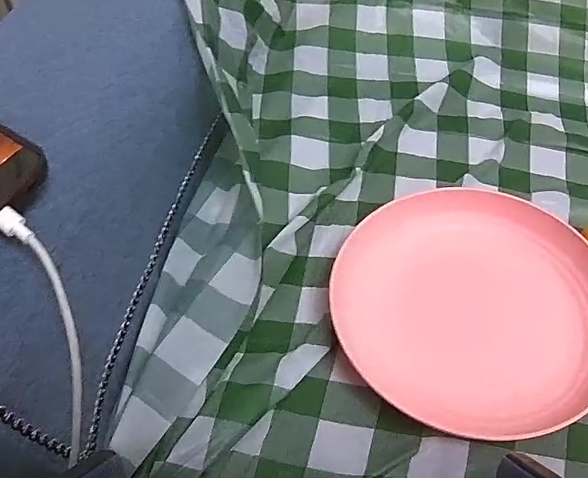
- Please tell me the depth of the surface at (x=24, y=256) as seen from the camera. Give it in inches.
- 9.8 in.
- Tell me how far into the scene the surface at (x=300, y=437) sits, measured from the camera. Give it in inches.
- 12.3 in.
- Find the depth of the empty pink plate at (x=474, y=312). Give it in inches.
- 14.2 in.
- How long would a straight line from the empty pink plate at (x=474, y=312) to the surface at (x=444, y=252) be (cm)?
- 5.2 cm.
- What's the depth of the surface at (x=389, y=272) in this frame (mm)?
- 382 mm.
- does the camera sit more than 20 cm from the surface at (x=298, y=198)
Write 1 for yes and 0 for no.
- 1
